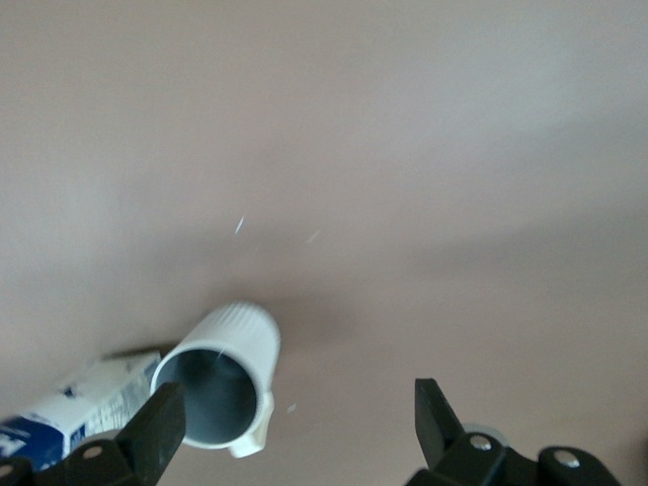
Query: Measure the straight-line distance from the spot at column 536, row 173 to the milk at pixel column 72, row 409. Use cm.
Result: 40.6
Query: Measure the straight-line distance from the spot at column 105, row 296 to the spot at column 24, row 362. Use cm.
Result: 11.5
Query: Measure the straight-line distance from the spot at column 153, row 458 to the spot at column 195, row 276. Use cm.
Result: 25.4
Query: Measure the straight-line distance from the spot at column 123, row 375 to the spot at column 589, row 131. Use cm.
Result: 44.7
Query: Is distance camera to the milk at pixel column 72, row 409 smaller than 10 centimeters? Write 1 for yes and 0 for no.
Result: 0
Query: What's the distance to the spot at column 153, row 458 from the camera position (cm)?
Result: 12.2
